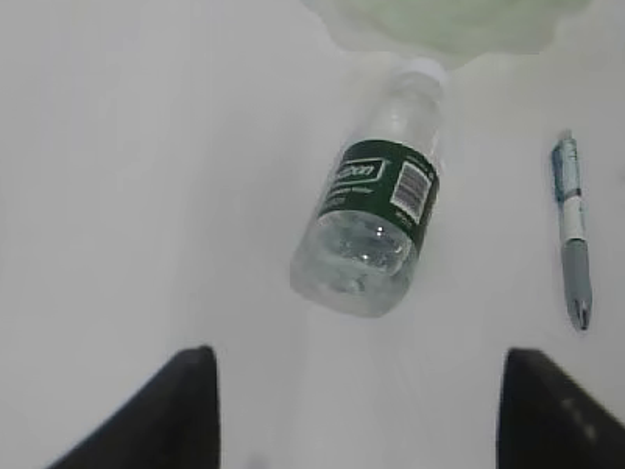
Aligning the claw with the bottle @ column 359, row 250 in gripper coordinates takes 0.6 cm to the right and 8.7 cm down.
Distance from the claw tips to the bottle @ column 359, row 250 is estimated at 25.8 cm.
